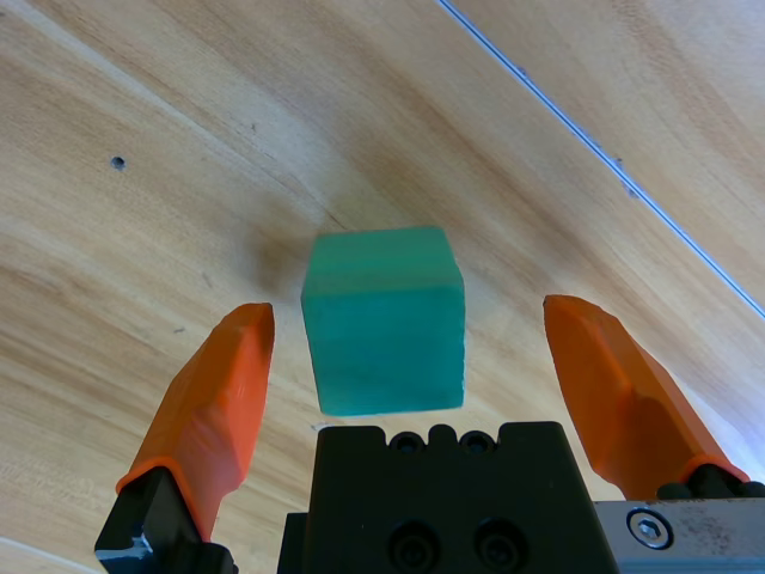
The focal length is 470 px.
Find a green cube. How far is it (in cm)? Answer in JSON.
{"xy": [386, 319], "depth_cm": 11.7}
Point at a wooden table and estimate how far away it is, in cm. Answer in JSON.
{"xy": [179, 144], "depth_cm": 13.5}
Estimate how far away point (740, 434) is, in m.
0.20
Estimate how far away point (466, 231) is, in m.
0.15
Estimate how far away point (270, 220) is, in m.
0.15
